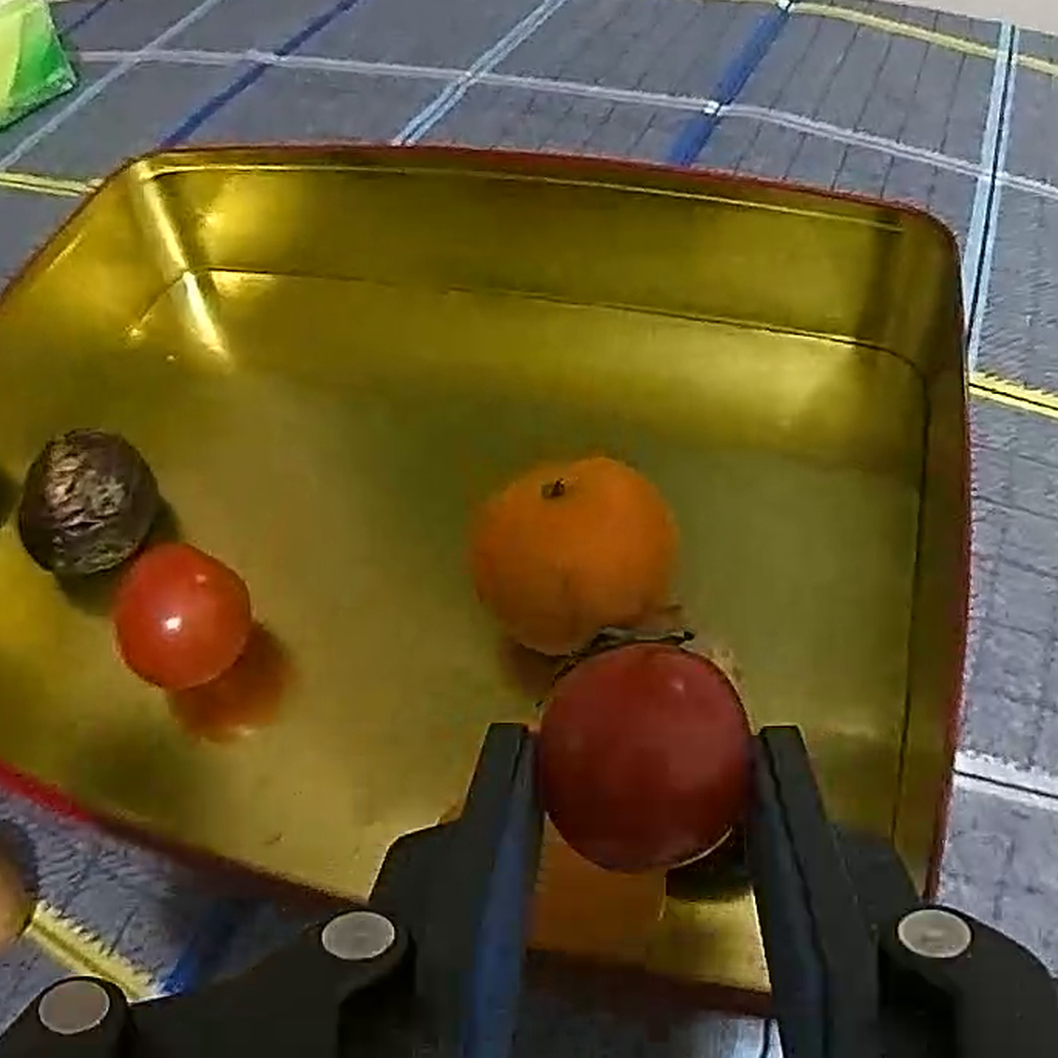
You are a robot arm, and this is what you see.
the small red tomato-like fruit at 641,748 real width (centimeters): 2.6
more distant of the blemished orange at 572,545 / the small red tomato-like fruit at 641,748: blemished orange
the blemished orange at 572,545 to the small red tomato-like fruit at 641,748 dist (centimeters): 7.3
